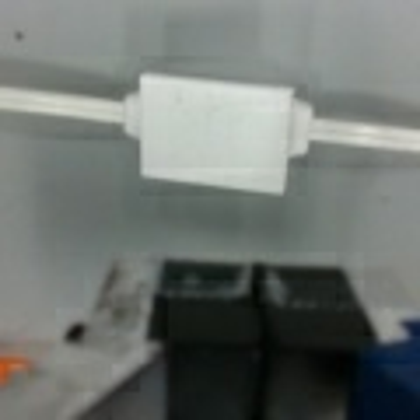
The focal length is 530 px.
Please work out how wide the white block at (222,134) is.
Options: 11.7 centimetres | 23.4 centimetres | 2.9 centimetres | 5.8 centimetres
2.9 centimetres
